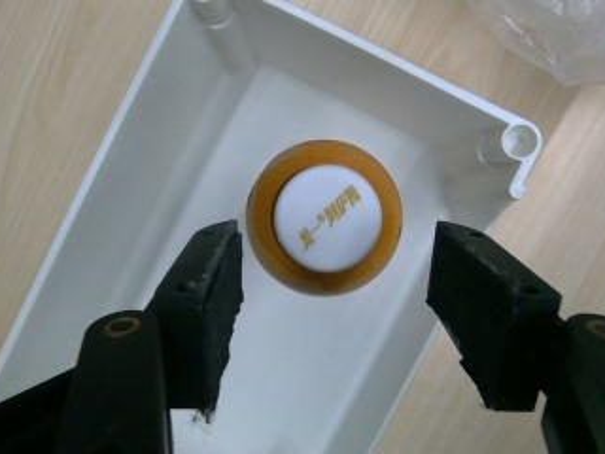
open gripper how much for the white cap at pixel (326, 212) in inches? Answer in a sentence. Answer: A grasp on the white cap at pixel (326, 212) requires a jaw opening of about 1.1in.
